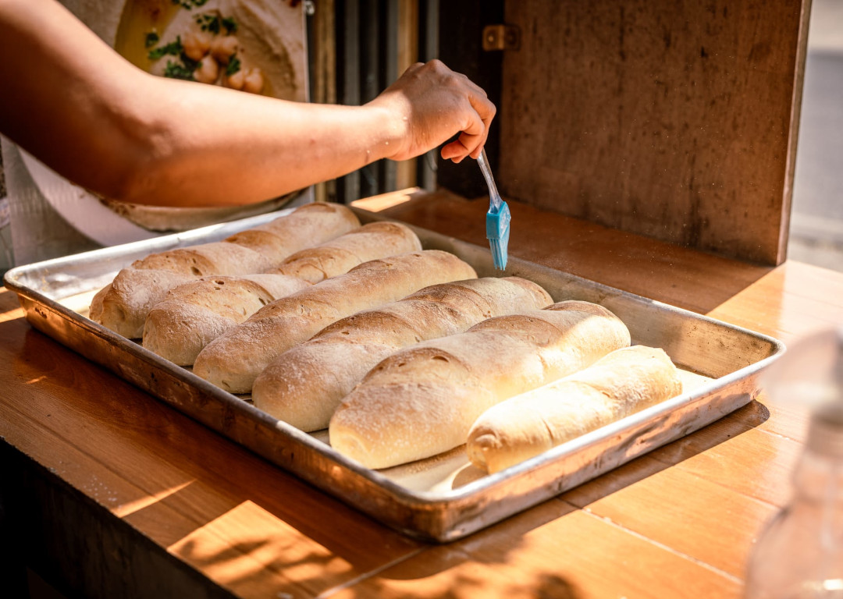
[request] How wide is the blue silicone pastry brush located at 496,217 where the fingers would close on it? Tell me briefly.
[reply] Around 2.5 centimeters across.
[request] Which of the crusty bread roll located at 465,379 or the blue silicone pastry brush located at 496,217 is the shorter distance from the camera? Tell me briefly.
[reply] That's the crusty bread roll.
